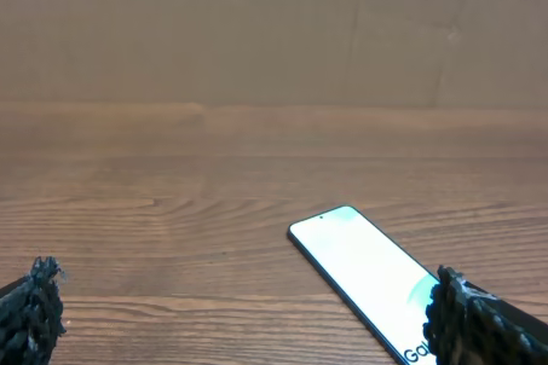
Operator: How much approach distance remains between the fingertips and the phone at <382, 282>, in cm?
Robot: roughly 15.9 cm
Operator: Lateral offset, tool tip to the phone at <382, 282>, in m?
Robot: right 0.103 m
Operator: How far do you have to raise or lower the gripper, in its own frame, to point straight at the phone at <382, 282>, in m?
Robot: down 0.151 m
